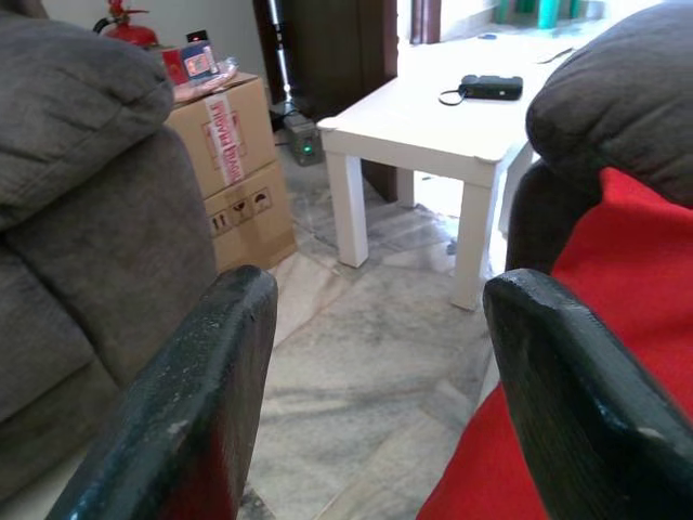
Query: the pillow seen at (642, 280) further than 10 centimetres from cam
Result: yes
